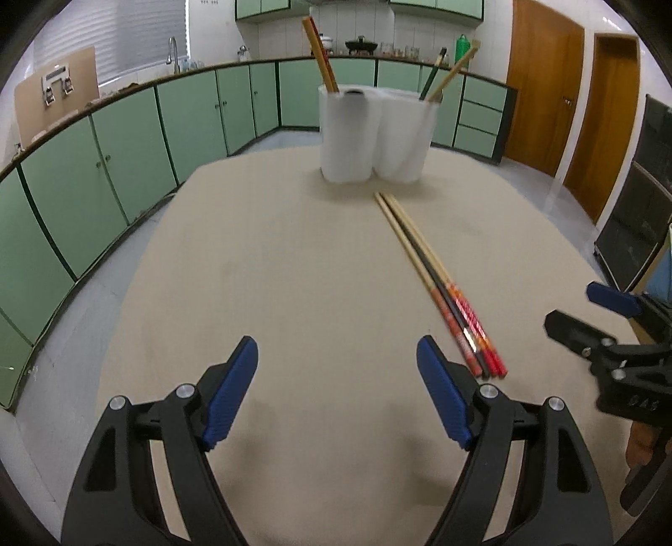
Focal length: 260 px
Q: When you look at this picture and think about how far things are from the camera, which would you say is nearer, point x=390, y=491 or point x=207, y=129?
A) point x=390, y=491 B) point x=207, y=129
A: A
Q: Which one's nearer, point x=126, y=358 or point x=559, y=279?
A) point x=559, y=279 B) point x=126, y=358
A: B
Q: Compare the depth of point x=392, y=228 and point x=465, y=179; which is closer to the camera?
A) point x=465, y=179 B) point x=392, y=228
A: B
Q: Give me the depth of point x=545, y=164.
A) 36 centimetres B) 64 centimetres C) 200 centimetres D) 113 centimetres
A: C
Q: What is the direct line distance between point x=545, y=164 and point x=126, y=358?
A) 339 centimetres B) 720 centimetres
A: A
